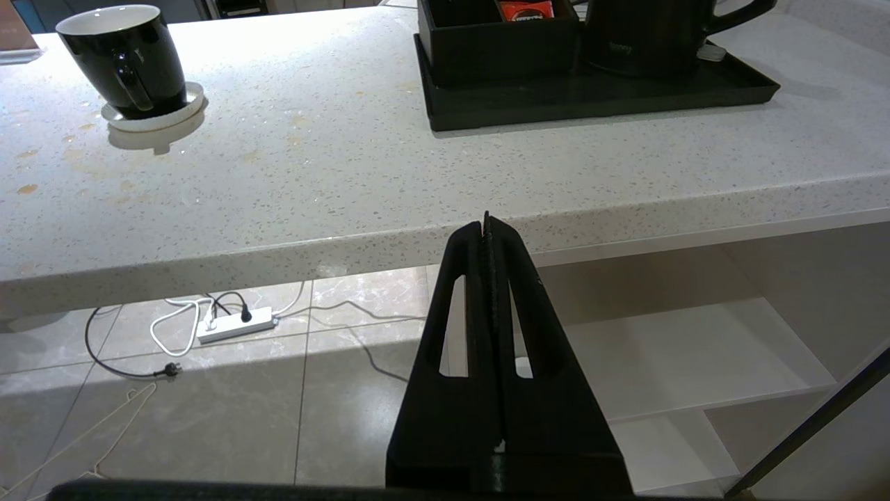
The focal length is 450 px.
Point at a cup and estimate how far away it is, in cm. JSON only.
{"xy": [115, 37], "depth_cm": 40.8}
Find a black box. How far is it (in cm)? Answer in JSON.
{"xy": [480, 47], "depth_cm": 47.3}
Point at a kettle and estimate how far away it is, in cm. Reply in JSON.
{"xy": [644, 33], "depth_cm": 46.9}
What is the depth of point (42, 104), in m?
0.500
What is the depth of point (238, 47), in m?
0.598
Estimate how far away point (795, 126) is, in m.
0.409
